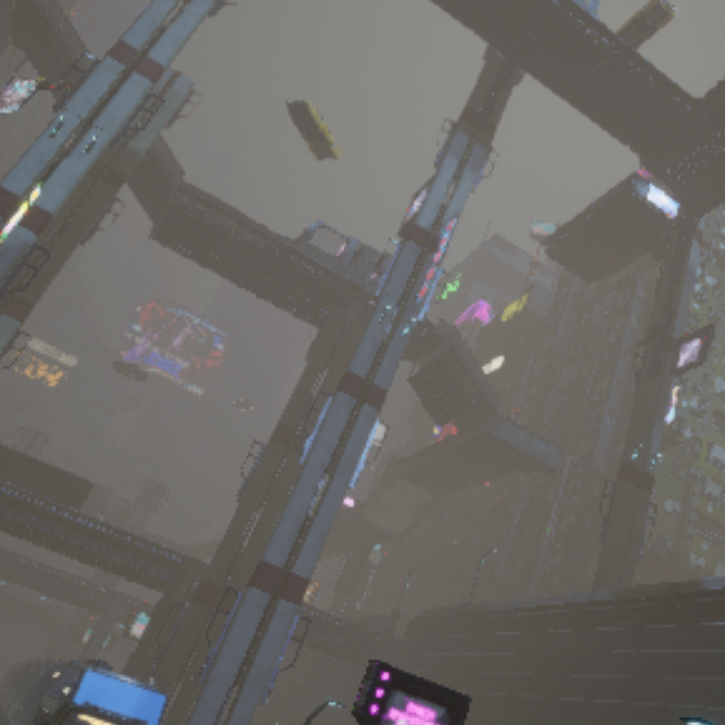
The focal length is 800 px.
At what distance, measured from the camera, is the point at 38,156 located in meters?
35.5

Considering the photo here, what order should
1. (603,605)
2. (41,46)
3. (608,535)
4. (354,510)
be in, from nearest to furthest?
(603,605), (608,535), (41,46), (354,510)

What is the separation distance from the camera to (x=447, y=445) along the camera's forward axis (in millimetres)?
61691

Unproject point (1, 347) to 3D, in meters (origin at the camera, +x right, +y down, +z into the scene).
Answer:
(-16.78, -0.87, 43.56)

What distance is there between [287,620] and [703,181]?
34.8 metres

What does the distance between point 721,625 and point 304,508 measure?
1731 cm

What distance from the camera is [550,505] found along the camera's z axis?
63.4 meters

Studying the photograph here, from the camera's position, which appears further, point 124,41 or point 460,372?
point 460,372

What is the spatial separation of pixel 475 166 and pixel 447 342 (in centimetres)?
1419

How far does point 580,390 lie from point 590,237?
54.0 ft

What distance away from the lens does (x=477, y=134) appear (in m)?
45.1

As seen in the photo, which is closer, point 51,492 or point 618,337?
point 51,492

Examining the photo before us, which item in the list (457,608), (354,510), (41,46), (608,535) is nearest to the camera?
(608,535)

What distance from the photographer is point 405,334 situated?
129 feet

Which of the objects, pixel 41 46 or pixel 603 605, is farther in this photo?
pixel 41 46

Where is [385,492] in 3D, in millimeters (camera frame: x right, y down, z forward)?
(2659, 11344, 72155)

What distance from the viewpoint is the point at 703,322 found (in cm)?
6119

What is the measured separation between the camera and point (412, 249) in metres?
40.8

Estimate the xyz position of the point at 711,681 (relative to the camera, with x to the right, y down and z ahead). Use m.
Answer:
(11.87, 10.81, 25.77)

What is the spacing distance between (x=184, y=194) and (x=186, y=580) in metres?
23.4

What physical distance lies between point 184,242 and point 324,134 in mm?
10736

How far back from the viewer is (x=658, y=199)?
5041 cm

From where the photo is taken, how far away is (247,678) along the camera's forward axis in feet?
107
